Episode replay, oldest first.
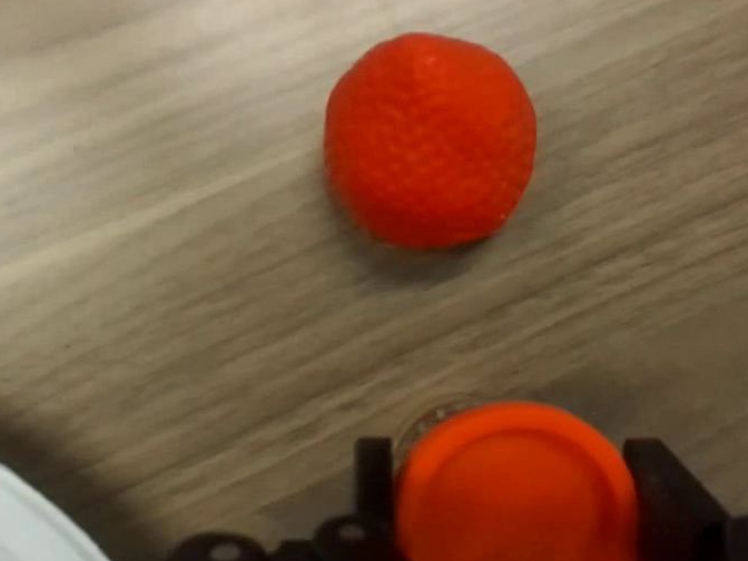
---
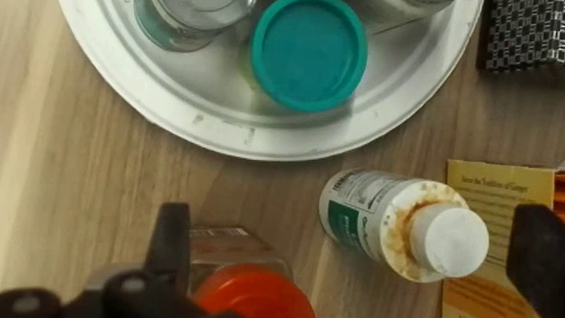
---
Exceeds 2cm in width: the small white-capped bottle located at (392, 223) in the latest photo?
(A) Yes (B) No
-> (A)
